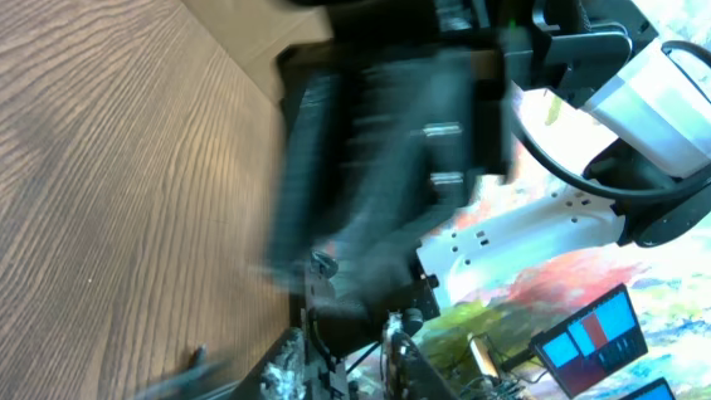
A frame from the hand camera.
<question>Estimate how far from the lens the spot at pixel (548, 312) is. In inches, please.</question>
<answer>Looks like 65 in.</answer>
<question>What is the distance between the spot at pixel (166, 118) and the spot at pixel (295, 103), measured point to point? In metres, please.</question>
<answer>Roughly 0.40 m in a straight line.</answer>
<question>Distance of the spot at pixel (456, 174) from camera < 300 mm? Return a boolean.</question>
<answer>True</answer>
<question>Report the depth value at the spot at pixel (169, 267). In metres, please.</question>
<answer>0.36 m from the camera.</answer>
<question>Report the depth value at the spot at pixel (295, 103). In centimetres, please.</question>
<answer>Estimated at 15 cm.</answer>
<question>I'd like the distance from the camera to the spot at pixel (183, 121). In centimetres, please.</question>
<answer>Its depth is about 51 cm.</answer>
